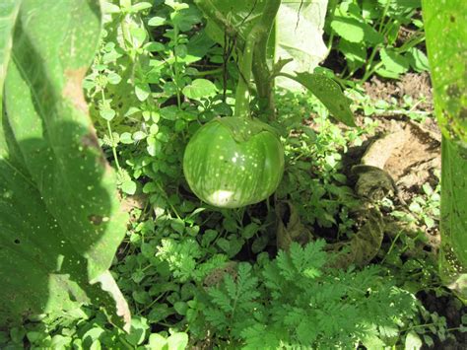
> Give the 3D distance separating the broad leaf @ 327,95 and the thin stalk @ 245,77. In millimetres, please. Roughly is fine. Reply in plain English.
Estimated: 60mm.
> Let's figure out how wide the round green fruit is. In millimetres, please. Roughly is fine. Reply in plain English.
roughly 70mm
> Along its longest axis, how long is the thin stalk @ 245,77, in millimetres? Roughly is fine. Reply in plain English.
Around 64mm, longest side.
